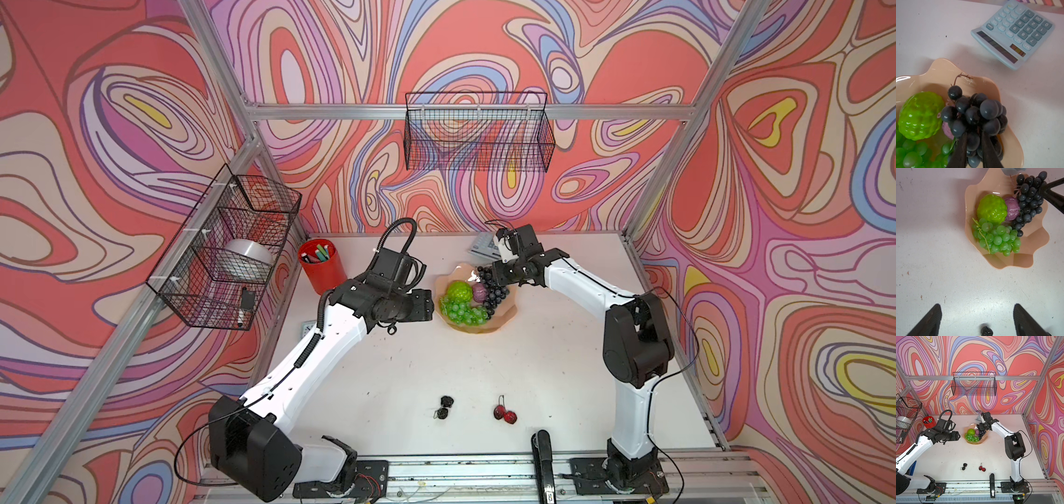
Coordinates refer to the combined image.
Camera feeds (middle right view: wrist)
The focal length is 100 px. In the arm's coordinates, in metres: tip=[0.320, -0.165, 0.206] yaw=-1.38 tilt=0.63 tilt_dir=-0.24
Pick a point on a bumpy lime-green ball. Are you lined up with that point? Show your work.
Bumpy lime-green ball: pixel (991, 208)
Going straight down, the gripper lands at: (954, 279)
Offset right in the image ≈ 0.078 m
Offset up in the image ≈ 0.161 m
Image right, in the arm's axes = (cos(yaw), sin(yaw)) = (cos(-1.38), sin(-1.38)) = (0.190, -0.982)
Image up, in the arm's axes = (-sin(yaw), cos(yaw)) = (0.982, 0.190)
Move = offset right × image right + offset up × image up = 0.078 × (0.190, -0.982) + 0.161 × (0.982, 0.190) = (0.173, -0.046) m
Goal = tip + move = (0.320, -0.165) + (0.173, -0.046) = (0.493, -0.211) m
Distance to move = √(0.173² + (-0.046)²) = 0.179 m
Lined up (within 0.02 m)? 0.179 ≥ 0.02, so no
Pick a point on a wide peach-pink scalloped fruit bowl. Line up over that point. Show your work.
Wide peach-pink scalloped fruit bowl: pixel (1028, 259)
Going straight down, the gripper lands at: (954, 279)
Offset right in the image ≈ 0.192 m
Offset up in the image ≈ 0.047 m
Image right, in the arm's axes = (cos(yaw), sin(yaw)) = (cos(-1.38), sin(-1.38)) = (0.190, -0.982)
Image up, in the arm's axes = (-sin(yaw), cos(yaw)) = (0.982, 0.190)
Move = offset right × image right + offset up × image up = 0.192 × (0.190, -0.982) + 0.047 × (0.982, 0.190) = (0.083, -0.180) m
Goal = tip + move = (0.320, -0.165) + (0.083, -0.180) = (0.403, -0.345) m
Distance to move = √(0.083² + (-0.180)²) = 0.198 m
Lined up before the move (within 0.02 m)? 0.198 ≥ 0.02, so no
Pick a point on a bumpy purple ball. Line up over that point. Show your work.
Bumpy purple ball: pixel (1012, 208)
Going straight down, the gripper lands at: (954, 279)
Offset right in the image ≈ 0.145 m
Offset up in the image ≈ 0.177 m
Image right, in the arm's axes = (cos(yaw), sin(yaw)) = (cos(-1.38), sin(-1.38)) = (0.190, -0.982)
Image up, in the arm's axes = (-sin(yaw), cos(yaw)) = (0.982, 0.190)
Move = offset right × image right + offset up × image up = 0.145 × (0.190, -0.982) + 0.177 × (0.982, 0.190) = (0.201, -0.109) m
Goal = tip + move = (0.320, -0.165) + (0.201, -0.109) = (0.521, -0.274) m
Distance to move = √(0.201² + (-0.109)²) = 0.229 m
Lined up before the move (within 0.02 m)? 0.229 ≥ 0.02, so no
